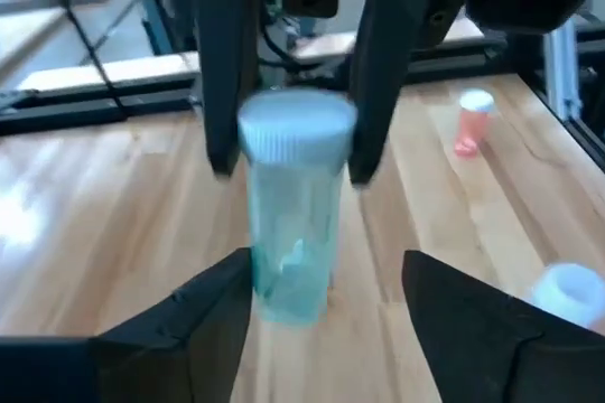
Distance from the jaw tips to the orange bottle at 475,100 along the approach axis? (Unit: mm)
About 262 mm
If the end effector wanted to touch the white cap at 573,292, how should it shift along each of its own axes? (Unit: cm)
14.4 cm to the right, 6.2 cm down, 8.0 cm forward
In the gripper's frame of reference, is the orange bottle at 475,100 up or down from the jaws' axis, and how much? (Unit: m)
0.032 m up
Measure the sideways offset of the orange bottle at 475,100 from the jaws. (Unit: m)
0.154 m to the right
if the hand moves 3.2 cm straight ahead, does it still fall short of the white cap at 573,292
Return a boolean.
True
